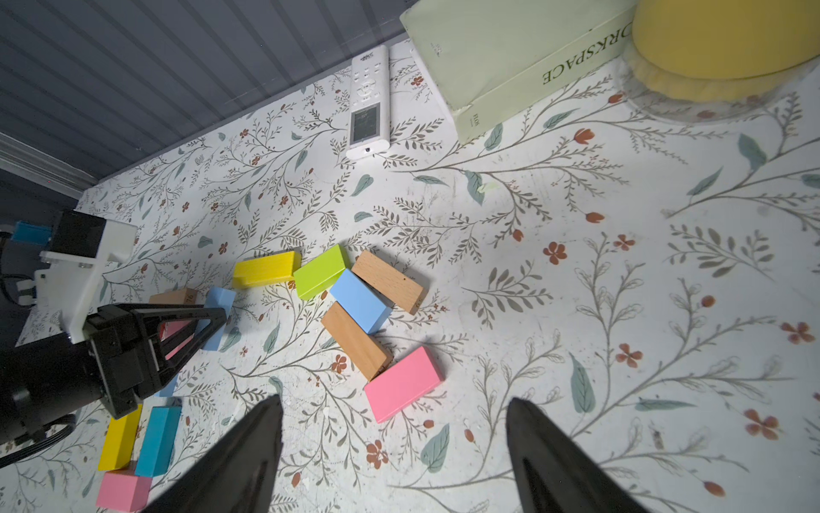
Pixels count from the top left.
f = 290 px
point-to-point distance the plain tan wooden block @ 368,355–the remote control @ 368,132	9 inches
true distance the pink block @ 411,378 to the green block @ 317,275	5 inches
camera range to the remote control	13 inches
